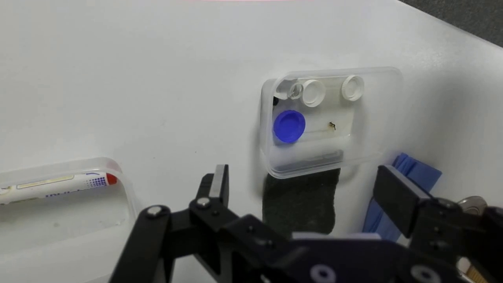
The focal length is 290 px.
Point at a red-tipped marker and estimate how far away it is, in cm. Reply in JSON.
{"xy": [59, 188], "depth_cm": 25.4}
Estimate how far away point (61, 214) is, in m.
0.282
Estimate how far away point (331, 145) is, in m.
0.386
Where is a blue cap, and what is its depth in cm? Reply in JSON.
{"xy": [289, 125], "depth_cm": 34.0}
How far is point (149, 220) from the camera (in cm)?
10.1
